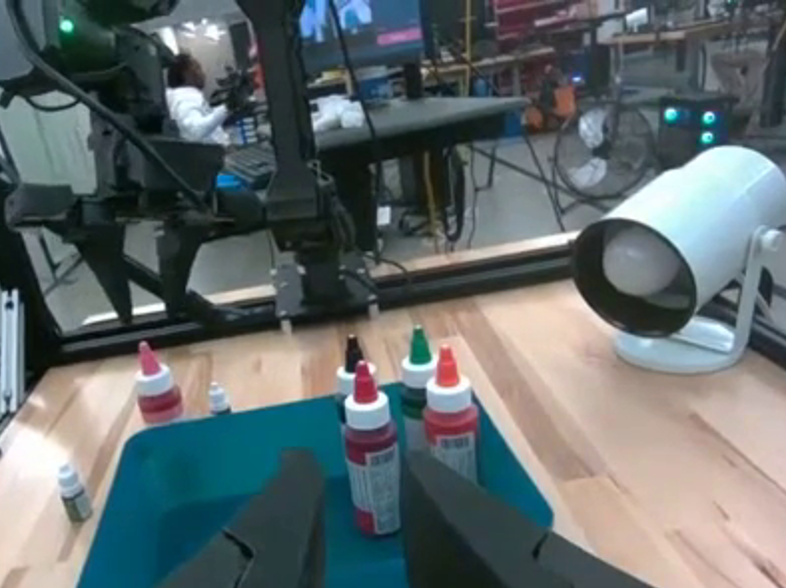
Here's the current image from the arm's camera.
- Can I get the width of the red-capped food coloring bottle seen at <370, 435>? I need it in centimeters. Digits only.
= 3.2
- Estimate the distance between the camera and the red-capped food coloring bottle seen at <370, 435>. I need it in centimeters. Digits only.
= 40.0
